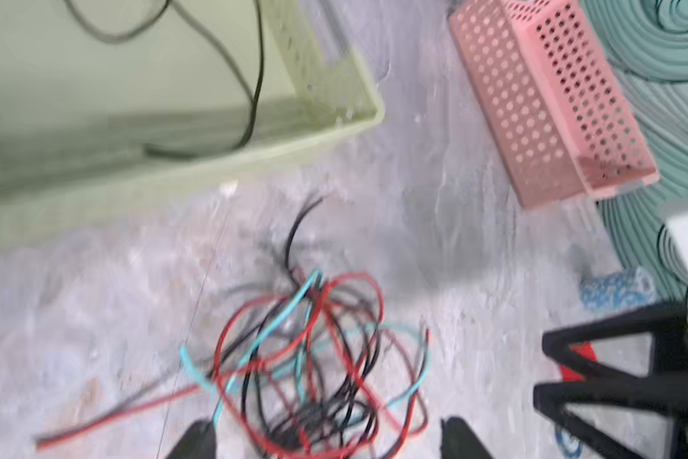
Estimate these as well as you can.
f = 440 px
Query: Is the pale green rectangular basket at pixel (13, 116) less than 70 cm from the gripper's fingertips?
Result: Yes
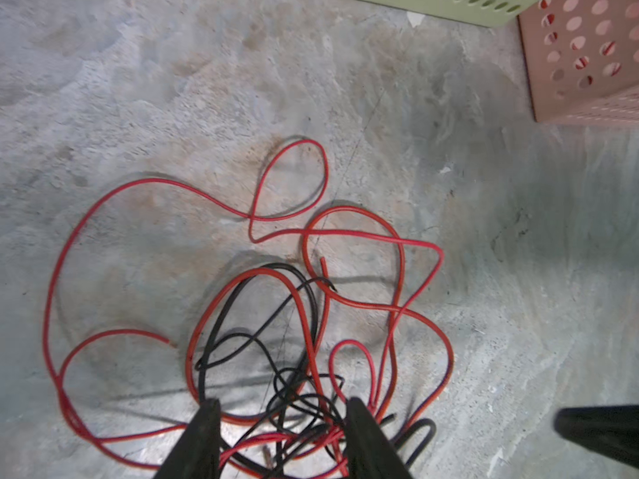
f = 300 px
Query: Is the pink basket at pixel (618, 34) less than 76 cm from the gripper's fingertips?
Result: Yes
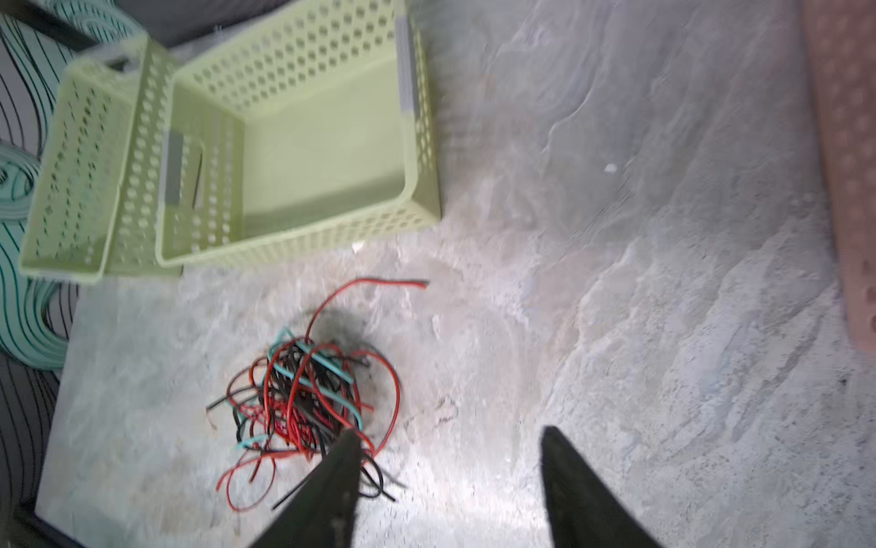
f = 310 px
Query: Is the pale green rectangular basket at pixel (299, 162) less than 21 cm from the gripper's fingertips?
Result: No
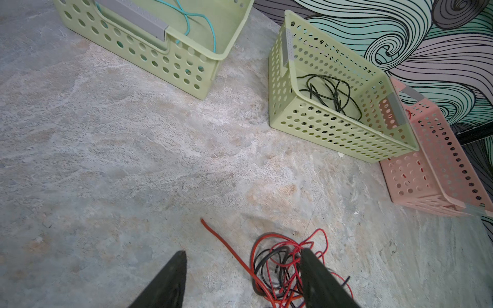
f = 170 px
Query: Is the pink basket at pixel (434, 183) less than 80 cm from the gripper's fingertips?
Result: Yes
